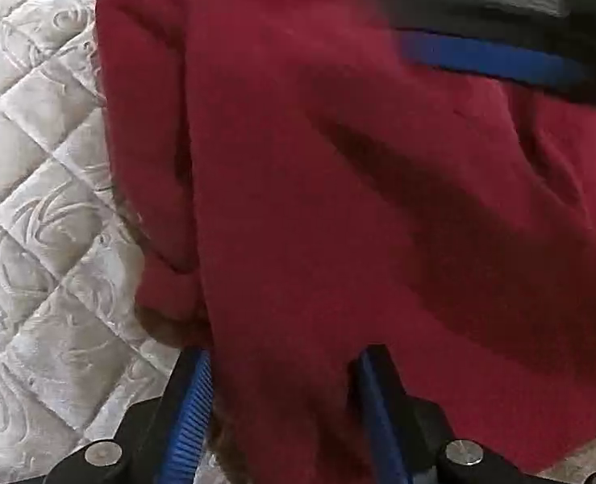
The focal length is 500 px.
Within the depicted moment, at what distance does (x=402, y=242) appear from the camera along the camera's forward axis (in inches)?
5.84

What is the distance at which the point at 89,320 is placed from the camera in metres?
0.144

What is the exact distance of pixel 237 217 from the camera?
143mm

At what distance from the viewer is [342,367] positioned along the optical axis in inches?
5.11

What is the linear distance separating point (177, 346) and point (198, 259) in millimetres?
32

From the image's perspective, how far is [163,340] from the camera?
0.150 metres

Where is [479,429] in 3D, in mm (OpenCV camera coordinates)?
(55, 57, 135)

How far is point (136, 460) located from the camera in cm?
7.8

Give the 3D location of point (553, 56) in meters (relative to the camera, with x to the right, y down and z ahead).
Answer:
(0.059, -0.042, 0.097)

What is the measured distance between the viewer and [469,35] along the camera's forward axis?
0.355ft

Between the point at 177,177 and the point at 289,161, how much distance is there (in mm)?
37

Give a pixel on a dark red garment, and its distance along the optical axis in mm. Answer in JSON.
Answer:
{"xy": [407, 207], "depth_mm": 151}

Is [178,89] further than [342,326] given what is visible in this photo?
Yes

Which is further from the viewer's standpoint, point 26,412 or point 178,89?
point 178,89

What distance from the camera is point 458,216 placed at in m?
0.150

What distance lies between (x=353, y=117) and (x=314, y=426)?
95 mm

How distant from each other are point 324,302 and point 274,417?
0.114 ft
